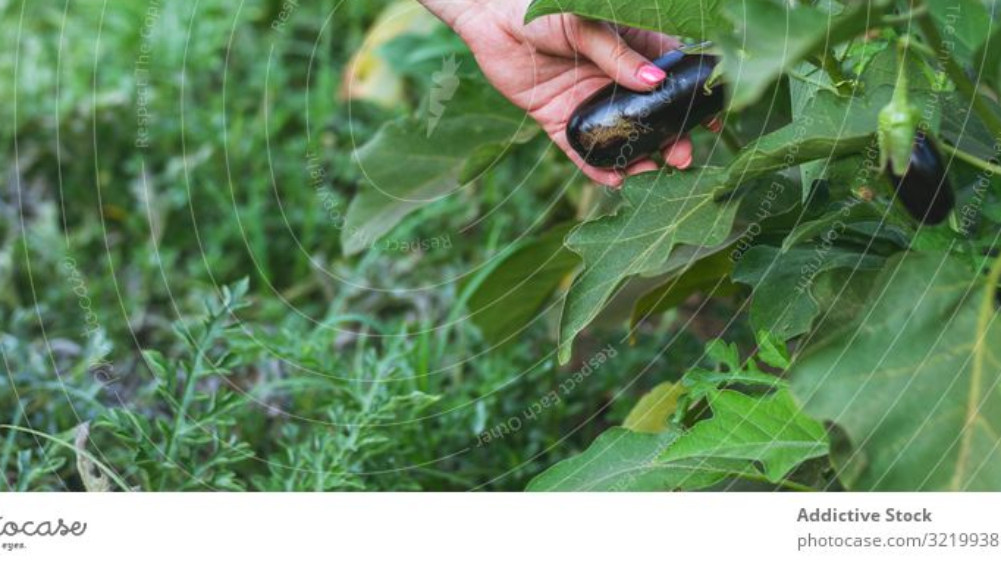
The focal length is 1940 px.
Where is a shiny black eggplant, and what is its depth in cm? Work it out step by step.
Location: (646, 113)
Edge pixels: (574, 149), (718, 60)
Apparent span = sqrt((718 - 574)**2 + (149 - 60)**2) = 169 px
Actual span ~ 8.7 cm
Distance = focal length * actual span / apparent span = 1940 * 8.7 / 169 = 99.9 cm
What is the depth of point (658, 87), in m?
0.99
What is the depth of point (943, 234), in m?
0.93
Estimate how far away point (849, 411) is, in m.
0.85
